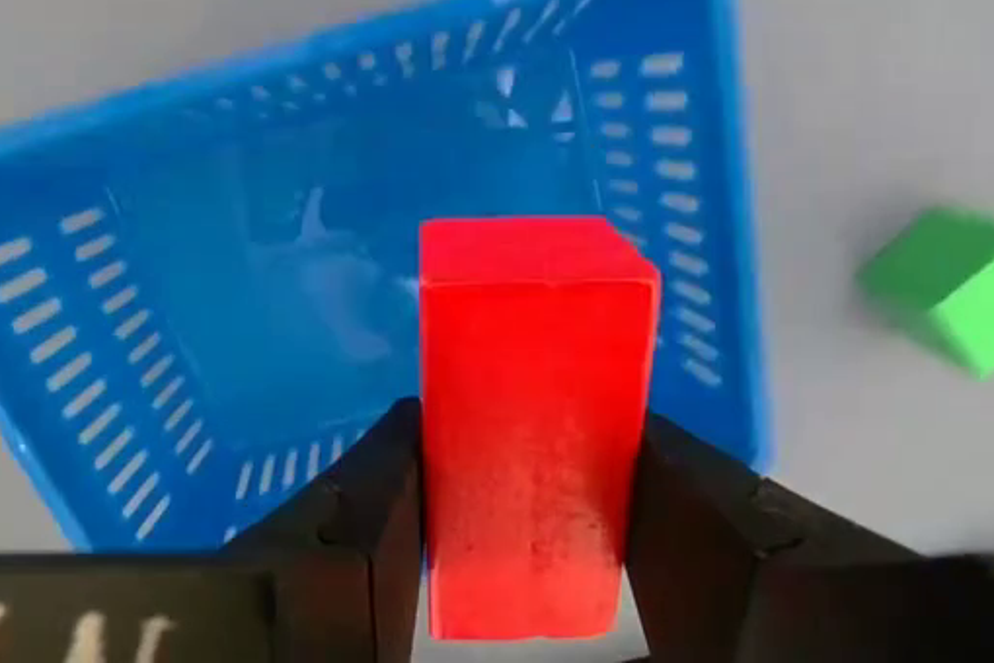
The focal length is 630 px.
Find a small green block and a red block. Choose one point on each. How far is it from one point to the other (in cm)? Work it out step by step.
Small green block: pixel (967, 283), depth ~ 15.0 cm
Red block: pixel (538, 285), depth ~ 6.9 cm
Gap across the image ~ 11.5 cm
Depth gap = 15.0 - 6.9 = 8.1 cm
Total distance = sqrt(gap across the image**2 + depth gap**2) = sqrt(11.5**2 + 8.1**2) = 14.1 cm
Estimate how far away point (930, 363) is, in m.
0.195
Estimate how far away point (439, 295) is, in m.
0.070
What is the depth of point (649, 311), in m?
0.072
